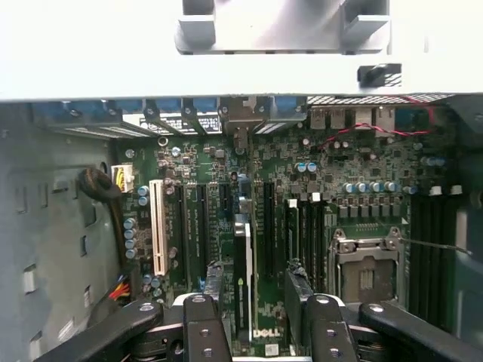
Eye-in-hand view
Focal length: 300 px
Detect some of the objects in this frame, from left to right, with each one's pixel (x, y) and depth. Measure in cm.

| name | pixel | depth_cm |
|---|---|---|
| black cable bundle | [94, 183] | 20.9 |
| black cable bundle | [106, 306] | 22.5 |
| green computer motherboard | [297, 188] | 27.7 |

